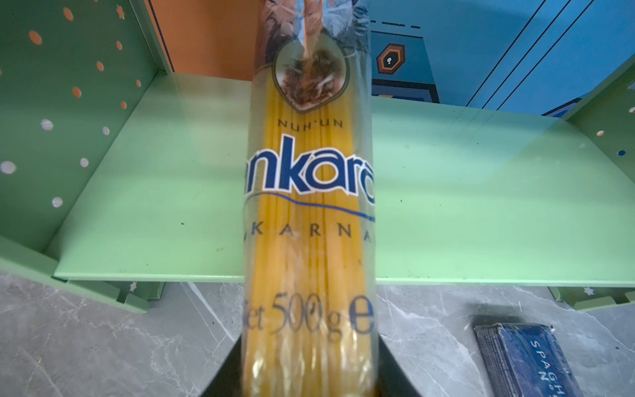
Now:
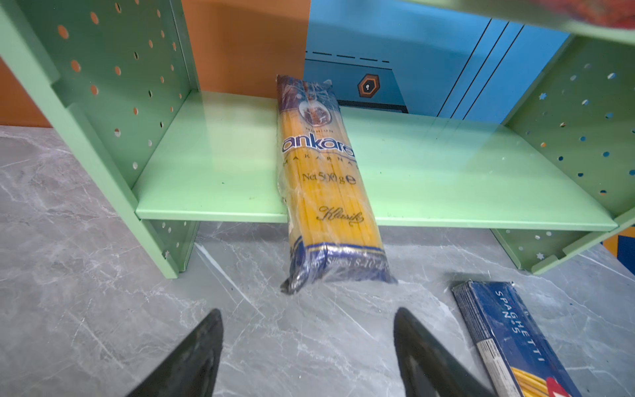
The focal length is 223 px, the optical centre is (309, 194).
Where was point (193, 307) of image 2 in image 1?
[167, 345]
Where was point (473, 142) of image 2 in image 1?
[526, 149]
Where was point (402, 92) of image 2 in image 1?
[432, 68]
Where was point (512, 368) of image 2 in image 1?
out of view
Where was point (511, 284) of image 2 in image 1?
[550, 329]
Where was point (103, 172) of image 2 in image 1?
out of view
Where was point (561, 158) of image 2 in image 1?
out of view
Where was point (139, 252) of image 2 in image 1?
hidden
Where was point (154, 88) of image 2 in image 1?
[87, 82]
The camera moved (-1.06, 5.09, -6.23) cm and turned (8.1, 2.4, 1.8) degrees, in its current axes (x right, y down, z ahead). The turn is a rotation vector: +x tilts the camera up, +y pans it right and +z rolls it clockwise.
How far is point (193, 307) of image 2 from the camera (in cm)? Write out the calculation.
Match in image 1: (167, 345)
Lens distortion: small, but non-square pixels can throw off triangulation
Estimated depth: about 24.8 cm
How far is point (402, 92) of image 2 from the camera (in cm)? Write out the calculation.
Match in image 1: (432, 68)
Lens distortion: small, but non-square pixels can throw off triangulation
Estimated depth: about 46.6 cm
